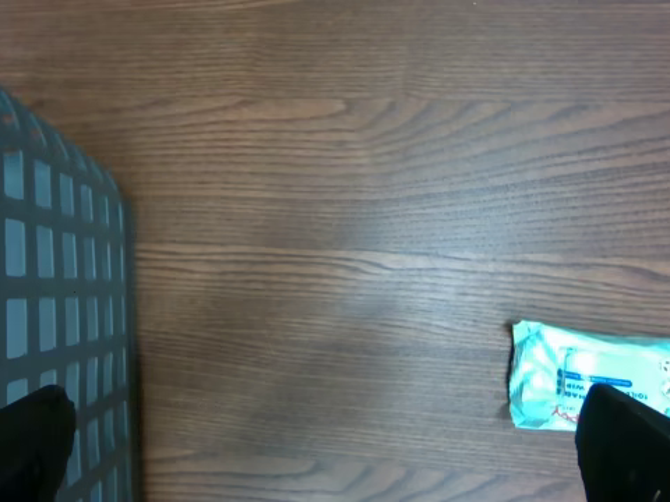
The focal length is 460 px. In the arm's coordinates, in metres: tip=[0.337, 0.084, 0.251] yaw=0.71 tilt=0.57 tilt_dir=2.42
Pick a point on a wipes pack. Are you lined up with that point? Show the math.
Wipes pack: pixel (566, 360)
Where the gripper would land: (339, 331)
Offset right in the picture ≈ 0.156 m
Offset up in the picture ≈ -0.016 m
Picture right, in the arm's axes = (cos(yaw), sin(yaw)) = (cos(0.71), sin(0.71)) = (0.758, 0.652)
Picture up, in the arm's axes = (-sin(yaw), cos(yaw)) = (-0.652, 0.758)
Move = offset right × picture right + offset up × picture up = 0.156 × (0.758, 0.652) + (-0.016) × (-0.652, 0.758) = (0.129, 0.090) m
New position = tip + move = (0.337, 0.084) + (0.129, 0.090) = (0.466, 0.174) m
Distance to move = √(0.129² + 0.090²) = 0.157 m
Lined up (within 0.02 m)? 0.157 ≥ 0.02, so no
